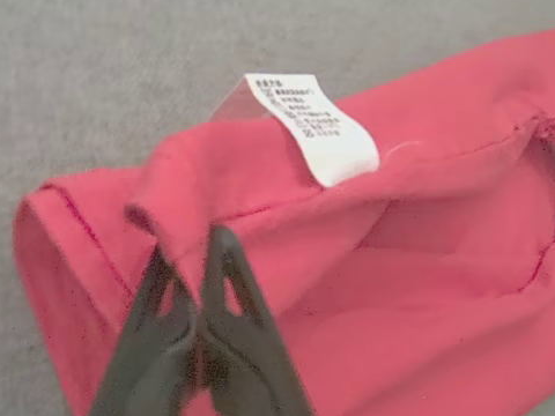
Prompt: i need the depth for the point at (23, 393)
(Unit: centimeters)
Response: 13.3 cm

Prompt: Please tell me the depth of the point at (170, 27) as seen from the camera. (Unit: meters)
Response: 0.194 m

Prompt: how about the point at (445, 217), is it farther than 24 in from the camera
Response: nope

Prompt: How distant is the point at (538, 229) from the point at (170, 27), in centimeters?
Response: 20.7 cm

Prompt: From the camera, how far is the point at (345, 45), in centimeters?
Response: 25.1 cm

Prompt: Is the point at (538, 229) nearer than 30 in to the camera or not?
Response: yep

